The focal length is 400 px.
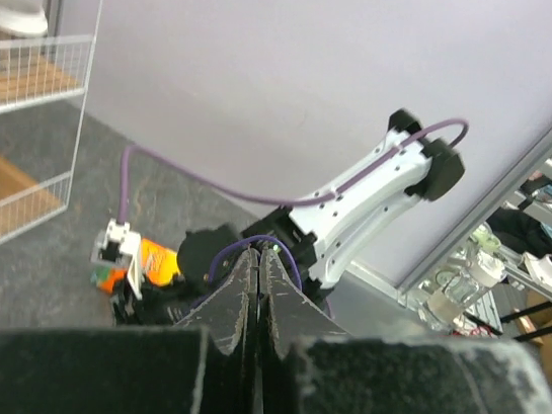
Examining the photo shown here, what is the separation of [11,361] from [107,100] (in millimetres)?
1017

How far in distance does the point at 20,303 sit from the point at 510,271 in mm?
1370

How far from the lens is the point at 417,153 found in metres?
0.473

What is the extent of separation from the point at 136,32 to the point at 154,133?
8.74 inches

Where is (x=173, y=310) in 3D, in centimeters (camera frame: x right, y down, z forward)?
(-10.8, 10.9, 41.7)

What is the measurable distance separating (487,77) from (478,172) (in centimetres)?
18.2

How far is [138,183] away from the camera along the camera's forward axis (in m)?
0.820

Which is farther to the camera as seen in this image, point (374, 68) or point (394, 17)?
point (374, 68)

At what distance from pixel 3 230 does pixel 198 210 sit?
358 millimetres

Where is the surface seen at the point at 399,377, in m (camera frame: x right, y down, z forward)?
(0.010, 0.013, 0.031)

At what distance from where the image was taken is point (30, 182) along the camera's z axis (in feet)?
2.218

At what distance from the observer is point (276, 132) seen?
857 millimetres

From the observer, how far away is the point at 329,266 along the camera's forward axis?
0.587 m

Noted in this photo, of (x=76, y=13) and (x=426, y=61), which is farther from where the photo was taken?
(x=76, y=13)

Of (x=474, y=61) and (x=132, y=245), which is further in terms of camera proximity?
(x=474, y=61)

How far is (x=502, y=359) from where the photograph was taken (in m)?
0.033

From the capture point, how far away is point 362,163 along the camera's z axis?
49.3cm

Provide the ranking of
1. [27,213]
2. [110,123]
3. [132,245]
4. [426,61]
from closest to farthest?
[132,245]
[27,213]
[426,61]
[110,123]

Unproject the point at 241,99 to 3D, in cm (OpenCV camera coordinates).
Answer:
(-7.4, -22.9, 84.6)

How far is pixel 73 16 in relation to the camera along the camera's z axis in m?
0.864

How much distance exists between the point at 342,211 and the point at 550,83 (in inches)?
19.91

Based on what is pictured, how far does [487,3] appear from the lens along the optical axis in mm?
660

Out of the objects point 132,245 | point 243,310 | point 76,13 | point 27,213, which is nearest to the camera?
point 243,310
